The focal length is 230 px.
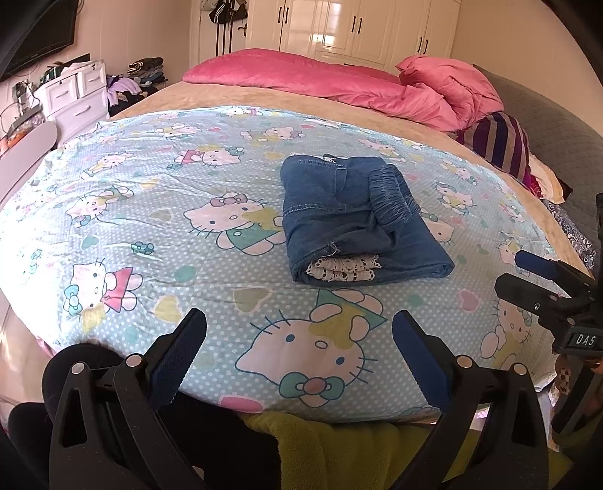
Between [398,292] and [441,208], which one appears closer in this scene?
[398,292]

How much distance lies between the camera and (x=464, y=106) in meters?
0.75

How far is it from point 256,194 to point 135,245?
0.551ft

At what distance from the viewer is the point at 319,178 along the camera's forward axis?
255 mm

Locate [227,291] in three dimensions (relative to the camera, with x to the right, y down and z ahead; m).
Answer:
(-0.065, 0.038, 0.197)

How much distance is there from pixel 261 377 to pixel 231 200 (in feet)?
0.70

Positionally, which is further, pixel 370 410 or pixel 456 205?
pixel 456 205

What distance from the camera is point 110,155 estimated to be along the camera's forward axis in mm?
351

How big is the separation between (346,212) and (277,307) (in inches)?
4.25

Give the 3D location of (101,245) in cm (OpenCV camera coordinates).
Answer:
(-24.0, -0.4, 20.4)

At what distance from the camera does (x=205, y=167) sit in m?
0.34

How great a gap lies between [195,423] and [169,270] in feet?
0.48

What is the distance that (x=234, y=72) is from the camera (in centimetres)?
86.9

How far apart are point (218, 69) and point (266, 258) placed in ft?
4.03

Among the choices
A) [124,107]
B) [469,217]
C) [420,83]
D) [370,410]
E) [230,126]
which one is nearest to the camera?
[370,410]

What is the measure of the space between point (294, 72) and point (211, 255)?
3.239 ft

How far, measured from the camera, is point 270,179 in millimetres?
327

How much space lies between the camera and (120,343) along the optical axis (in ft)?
0.50

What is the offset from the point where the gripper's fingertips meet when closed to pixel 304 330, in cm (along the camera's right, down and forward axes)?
(0.5, 3.3, 5.4)

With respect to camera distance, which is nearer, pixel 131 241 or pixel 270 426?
pixel 270 426

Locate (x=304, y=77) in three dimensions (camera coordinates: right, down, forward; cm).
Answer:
(2.2, -73.1, 79.4)

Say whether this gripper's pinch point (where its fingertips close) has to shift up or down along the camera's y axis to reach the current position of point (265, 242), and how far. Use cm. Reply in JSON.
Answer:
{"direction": "up", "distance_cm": 4.2}

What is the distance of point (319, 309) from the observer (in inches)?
7.76

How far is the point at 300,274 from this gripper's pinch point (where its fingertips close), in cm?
7.3

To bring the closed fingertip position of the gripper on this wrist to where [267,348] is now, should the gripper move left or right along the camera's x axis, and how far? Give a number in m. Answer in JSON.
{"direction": "left", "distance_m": 0.025}

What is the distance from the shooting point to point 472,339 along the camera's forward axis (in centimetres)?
18.0

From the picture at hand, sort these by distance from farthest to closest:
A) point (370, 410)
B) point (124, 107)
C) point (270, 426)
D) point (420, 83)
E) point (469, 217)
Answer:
point (124, 107) → point (420, 83) → point (469, 217) → point (370, 410) → point (270, 426)
